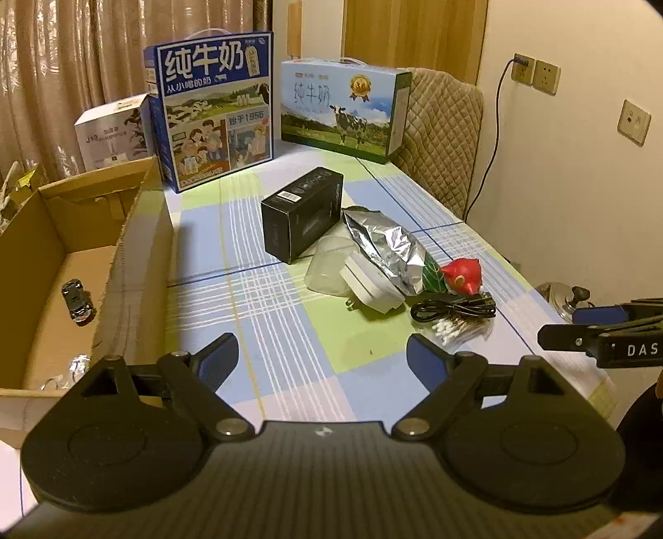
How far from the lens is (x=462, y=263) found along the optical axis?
0.333m

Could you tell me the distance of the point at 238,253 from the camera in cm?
41.1

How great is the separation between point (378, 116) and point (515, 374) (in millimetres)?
606

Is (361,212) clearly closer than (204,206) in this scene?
Yes

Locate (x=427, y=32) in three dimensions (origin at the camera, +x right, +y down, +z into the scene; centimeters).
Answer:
(29.9, -65.7, 66.8)

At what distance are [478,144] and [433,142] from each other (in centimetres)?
22.2

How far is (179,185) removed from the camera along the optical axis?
518mm

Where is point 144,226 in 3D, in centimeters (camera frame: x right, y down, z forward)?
(-19.0, -3.8, 28.8)

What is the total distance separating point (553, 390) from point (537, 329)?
0.328 meters

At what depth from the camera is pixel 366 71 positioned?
53.0cm

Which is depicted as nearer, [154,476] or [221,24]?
[154,476]

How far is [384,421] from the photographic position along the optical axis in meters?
0.245

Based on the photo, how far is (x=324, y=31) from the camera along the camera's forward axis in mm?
707

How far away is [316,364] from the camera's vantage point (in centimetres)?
29.1

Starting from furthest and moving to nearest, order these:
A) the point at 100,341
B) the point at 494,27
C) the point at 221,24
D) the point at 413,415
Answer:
1. the point at 221,24
2. the point at 494,27
3. the point at 100,341
4. the point at 413,415

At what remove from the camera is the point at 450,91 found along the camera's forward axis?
0.772 meters

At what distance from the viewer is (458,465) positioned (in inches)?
1.77

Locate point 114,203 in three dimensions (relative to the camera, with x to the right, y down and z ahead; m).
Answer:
(-0.300, -0.084, 0.364)

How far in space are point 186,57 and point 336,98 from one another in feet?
1.072

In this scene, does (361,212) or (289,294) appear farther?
(361,212)

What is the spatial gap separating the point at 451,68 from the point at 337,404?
38.49 inches

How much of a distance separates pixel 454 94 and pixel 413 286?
75.9 cm

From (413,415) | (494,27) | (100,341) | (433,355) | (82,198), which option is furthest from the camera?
(494,27)
